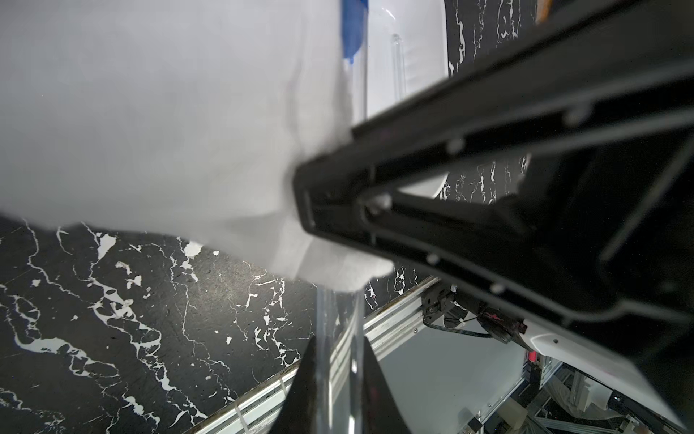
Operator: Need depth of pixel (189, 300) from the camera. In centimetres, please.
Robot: Around 27.0 centimetres.
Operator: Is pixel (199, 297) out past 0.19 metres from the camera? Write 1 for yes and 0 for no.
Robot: 1
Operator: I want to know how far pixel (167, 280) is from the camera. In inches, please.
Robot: Around 10.1 inches.
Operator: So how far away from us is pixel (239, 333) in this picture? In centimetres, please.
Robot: Around 30.7 centimetres.
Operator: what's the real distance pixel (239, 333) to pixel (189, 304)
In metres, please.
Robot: Around 0.072 metres.
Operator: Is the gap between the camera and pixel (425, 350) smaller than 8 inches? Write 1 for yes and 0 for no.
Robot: 0
